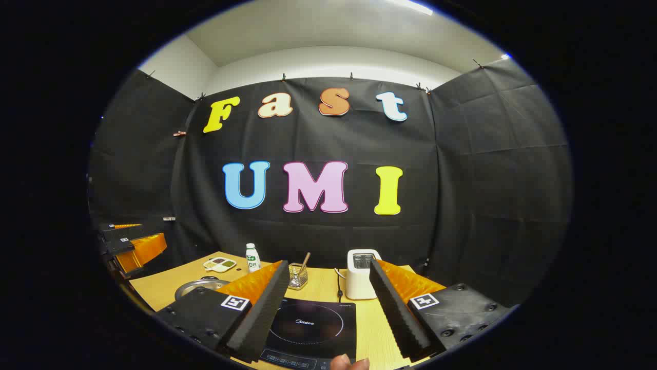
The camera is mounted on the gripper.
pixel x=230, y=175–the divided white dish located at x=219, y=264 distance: 613 mm
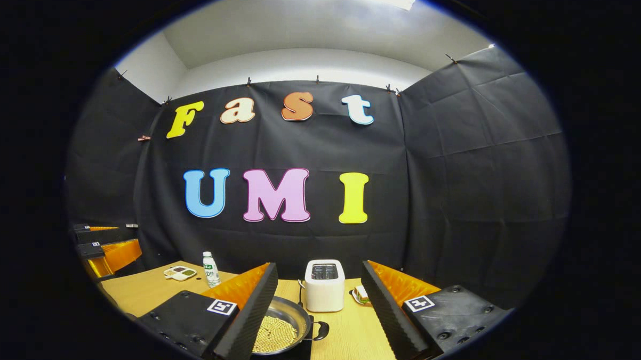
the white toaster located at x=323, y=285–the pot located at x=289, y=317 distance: 174 mm
